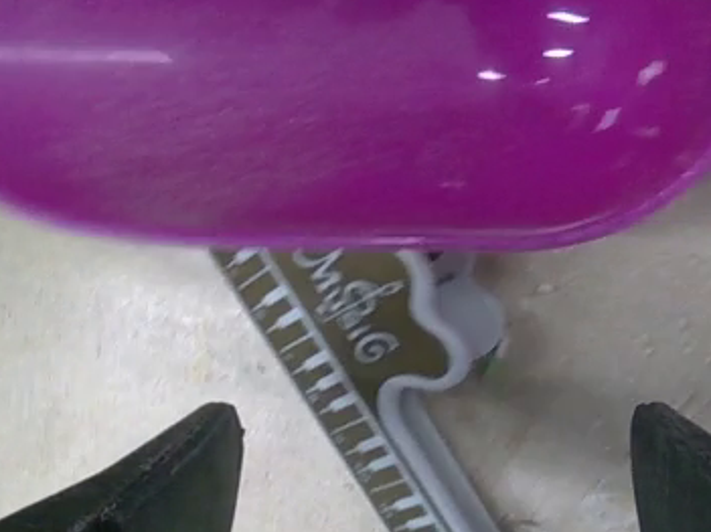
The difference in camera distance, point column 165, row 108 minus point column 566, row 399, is -32 mm.
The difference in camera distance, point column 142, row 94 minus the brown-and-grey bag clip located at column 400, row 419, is -42 mm.
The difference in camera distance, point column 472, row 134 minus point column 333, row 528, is -64 mm.
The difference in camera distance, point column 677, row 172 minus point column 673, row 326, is -43 mm.
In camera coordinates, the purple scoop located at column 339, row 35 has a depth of 128 mm.
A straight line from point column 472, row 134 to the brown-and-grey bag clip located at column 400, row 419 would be 70 mm long.
